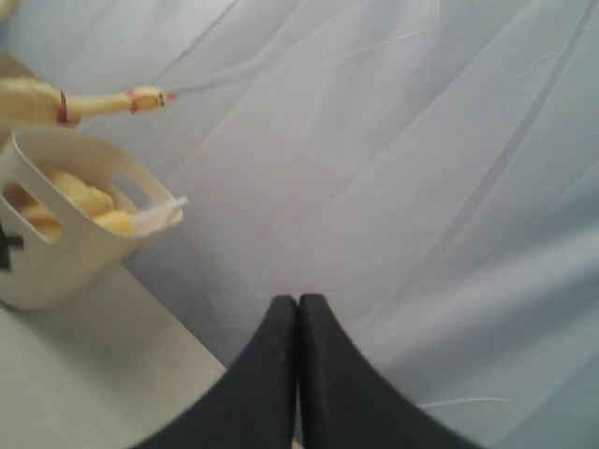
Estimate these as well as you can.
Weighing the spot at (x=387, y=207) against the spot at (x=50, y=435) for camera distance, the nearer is the spot at (x=50, y=435).
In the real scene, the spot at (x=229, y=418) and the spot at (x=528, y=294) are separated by 0.83 m, point to point.
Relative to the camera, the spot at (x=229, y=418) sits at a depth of 0.07 m.
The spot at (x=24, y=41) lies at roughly 0.89 m from the camera.
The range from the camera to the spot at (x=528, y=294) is 0.79 m.
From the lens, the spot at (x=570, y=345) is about 0.79 m away.
